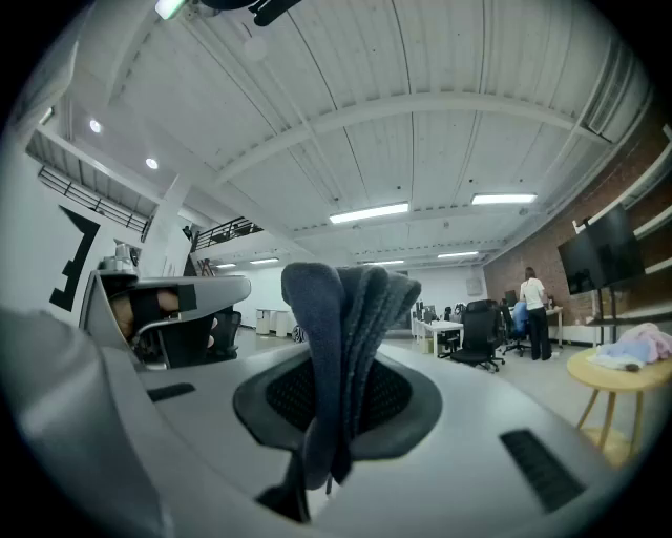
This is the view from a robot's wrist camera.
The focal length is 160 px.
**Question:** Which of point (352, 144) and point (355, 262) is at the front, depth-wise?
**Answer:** Point (352, 144).

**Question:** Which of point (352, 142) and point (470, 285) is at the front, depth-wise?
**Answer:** Point (352, 142).

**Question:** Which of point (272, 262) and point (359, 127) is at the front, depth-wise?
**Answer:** Point (359, 127).

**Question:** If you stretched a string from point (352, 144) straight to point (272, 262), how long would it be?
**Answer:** Approximately 444 cm.

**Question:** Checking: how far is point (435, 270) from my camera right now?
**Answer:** Approximately 536 cm.

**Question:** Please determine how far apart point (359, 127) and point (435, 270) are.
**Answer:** Somewhere around 540 cm.

